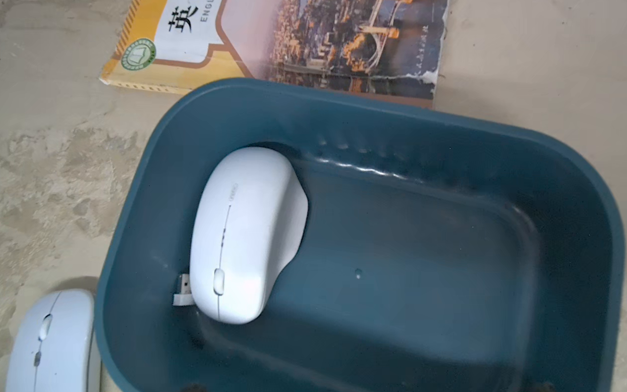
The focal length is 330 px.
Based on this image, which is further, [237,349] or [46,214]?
[46,214]

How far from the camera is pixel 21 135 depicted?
1.095 ft

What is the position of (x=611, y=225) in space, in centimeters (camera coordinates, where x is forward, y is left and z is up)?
(12.9, -13.4, -1.2)

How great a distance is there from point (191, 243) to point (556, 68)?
0.277m

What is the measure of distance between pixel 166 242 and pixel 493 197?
0.209 meters

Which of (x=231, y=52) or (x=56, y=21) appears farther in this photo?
(x=56, y=21)

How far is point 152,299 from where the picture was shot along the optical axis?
0.722ft

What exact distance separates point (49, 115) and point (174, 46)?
128 mm

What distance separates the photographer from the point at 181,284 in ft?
0.769

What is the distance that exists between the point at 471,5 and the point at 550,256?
181mm

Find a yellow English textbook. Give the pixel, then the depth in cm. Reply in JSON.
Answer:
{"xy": [284, 5], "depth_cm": 27.4}

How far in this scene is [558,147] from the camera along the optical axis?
0.467ft

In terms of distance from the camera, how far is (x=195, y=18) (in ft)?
0.969

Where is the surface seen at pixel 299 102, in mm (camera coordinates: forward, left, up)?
(197, 6, 49)

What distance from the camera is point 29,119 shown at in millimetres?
336

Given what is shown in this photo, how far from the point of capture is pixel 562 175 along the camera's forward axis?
14.8 cm

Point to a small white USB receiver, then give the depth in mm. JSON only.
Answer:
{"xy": [183, 289], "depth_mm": 235}

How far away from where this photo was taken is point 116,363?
184 mm

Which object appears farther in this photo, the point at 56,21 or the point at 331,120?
the point at 56,21

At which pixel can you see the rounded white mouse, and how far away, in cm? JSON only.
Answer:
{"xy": [248, 232], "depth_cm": 21.8}
